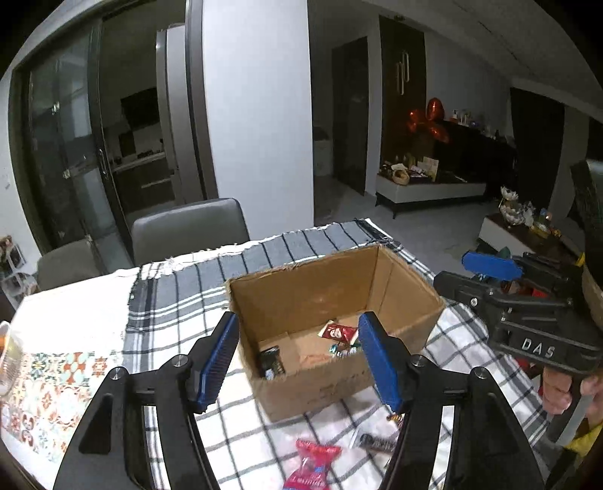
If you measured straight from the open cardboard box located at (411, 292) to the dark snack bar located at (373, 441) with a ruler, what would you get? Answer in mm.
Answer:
212
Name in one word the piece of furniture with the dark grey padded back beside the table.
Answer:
Chair
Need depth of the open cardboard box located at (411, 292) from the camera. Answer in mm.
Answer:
292
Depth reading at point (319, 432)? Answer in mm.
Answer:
248
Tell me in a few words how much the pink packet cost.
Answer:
Can't tell from the photo
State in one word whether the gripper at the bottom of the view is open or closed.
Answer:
Open
